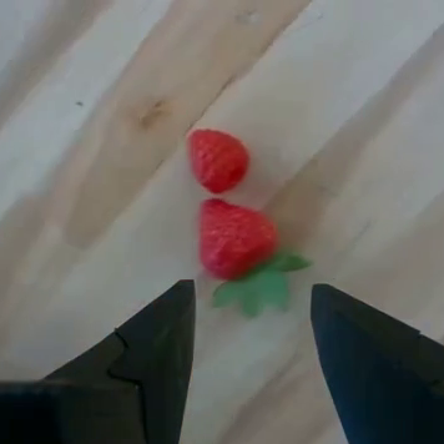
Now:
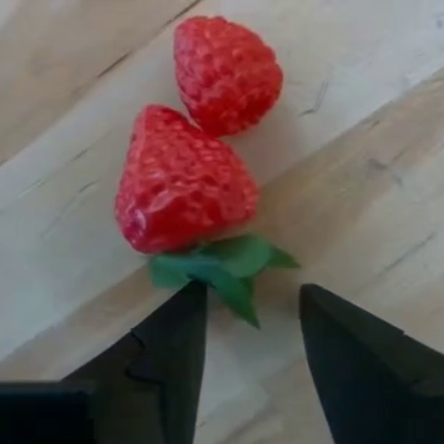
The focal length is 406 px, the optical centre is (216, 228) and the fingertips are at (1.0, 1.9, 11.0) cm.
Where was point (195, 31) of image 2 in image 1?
[195, 142]
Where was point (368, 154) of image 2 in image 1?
[314, 183]
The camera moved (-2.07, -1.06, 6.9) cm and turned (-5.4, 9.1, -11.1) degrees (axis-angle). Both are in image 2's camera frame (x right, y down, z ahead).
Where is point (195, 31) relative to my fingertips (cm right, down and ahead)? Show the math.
Same point in image 1: (195, 142)
Lens distortion: small
Without the rotation = (195, 142) rotated by (5.4, -9.1, 11.1) degrees = (150, 90)
Disparity in y = 90 - 31 = 59 px
Pixels from centre = 90 - 228 = -138 px
Depth = (focal length * move down - pixels from centre * move ahead) / disparity = (406 * (-1.06) - (-138) * 6.9) / 59 = (-430.36 - (-952.2)) / 59 = 521.84 / 59 = 8.8 cm
Right of the camera = (x - centre x) * depth / focal length = (195 - 216) * 8.8 / 406 = -0.5 cm
Down from the camera = (y - centre y) * depth / focal length = (31 - 228) * 8.8 / 406 = -4.3 cm
Offset = (right, down, depth) - fingertips = (-0.5, -4.3, 8.8) - (1.0, 1.9, 11.0) = (-1.5, -6.2, -2.2) cm
Between the fingers? no
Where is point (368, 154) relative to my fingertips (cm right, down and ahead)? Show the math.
Same point in image 1: (314, 183)
Lens distortion: small
Without the rotation = (314, 183) rotated by (5.4, -9.1, 11.1) degrees = (259, 159)
Disparity in x = 259 - 368 = -109 px
Pixels from centre = 259 - 216 = 43 px
Depth = (focal length * move right - pixels from centre * move ahead) / disparity = (406 * (-2.07) - 43 * 6.9) / (-109) = (-840.42 - 296.7) / (-109) = -1137.12 / (-109) = 10.4 cm
Right of the camera = (x - centre x) * depth / focal length = (368 - 216) * 10.4 / 406 = 3.9 cm
Down from the camera = (y - centre y) * depth / focal length = (154 - 228) * 10.4 / 406 = -1.9 cm
Offset = (right, down, depth) - fingertips = (3.9, -1.9, 10.4) - (1.0, 1.9, 11.0) = (2.9, -3.8, -0.6) cm
Between the fingers? no
